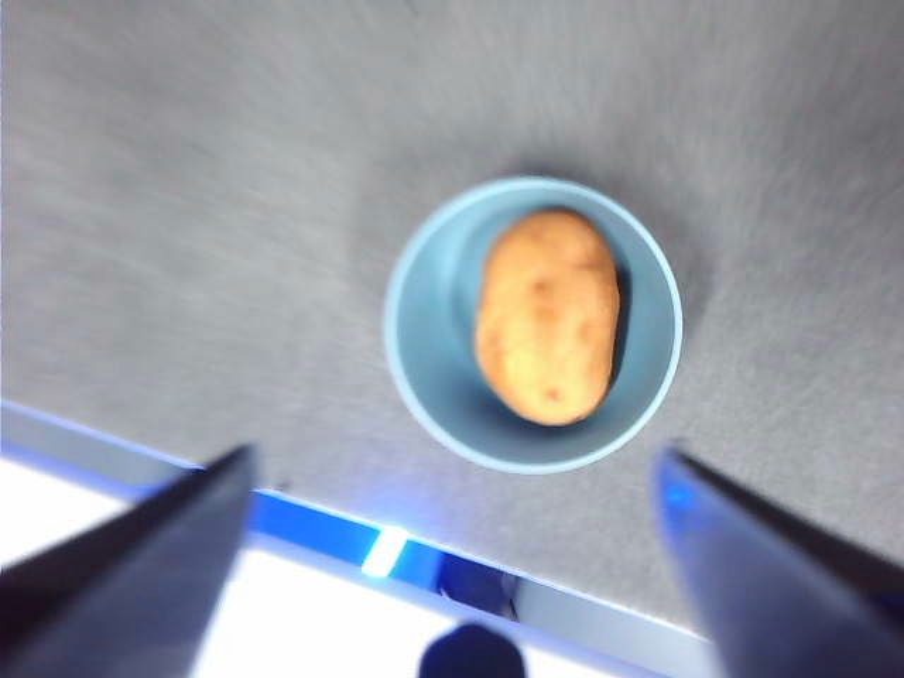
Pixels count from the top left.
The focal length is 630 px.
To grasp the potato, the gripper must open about 57 mm.
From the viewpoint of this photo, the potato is 255 mm away.
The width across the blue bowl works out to 120 mm.
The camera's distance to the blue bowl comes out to 289 mm.
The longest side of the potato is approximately 91 mm.
